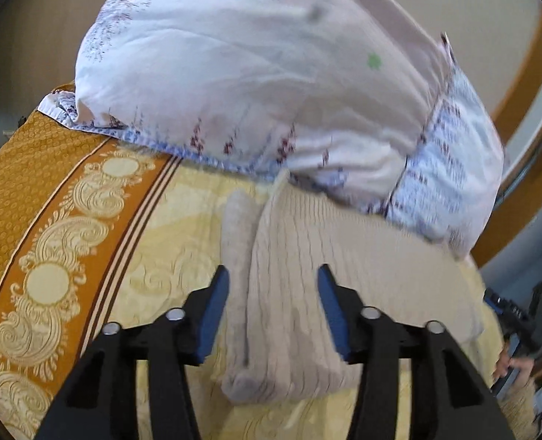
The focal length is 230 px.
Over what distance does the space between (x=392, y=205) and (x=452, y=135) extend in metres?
0.19

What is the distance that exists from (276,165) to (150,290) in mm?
198

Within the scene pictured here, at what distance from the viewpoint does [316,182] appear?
303 millimetres

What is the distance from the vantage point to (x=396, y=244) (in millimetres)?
321

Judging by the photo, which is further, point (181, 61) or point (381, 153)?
point (381, 153)

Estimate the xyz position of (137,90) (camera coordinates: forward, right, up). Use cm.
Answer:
(17.7, -13.8, 13.2)

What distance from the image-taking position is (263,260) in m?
0.17

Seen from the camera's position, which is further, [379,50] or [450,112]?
[450,112]

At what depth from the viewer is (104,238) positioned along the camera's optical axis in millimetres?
152

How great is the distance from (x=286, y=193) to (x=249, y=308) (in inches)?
6.05

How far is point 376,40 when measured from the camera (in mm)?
182

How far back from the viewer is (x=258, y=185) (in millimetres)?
283

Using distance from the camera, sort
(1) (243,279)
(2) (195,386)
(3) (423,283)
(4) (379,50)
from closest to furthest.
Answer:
1. (2) (195,386)
2. (1) (243,279)
3. (4) (379,50)
4. (3) (423,283)

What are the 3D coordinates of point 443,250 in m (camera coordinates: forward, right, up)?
(0.419, 0.403, -0.074)

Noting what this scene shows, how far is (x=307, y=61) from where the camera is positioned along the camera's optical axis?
0.18 metres

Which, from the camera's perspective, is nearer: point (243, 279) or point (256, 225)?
point (243, 279)

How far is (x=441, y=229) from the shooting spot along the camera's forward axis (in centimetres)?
36.8

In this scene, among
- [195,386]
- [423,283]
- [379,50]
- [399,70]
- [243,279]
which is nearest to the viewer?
[195,386]

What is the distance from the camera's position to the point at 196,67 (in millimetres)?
172

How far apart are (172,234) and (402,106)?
33.0cm

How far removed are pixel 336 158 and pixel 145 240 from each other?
23.8cm

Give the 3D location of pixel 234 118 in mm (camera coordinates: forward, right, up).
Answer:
(215, -37, 104)

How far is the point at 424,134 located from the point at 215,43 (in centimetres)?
36.6
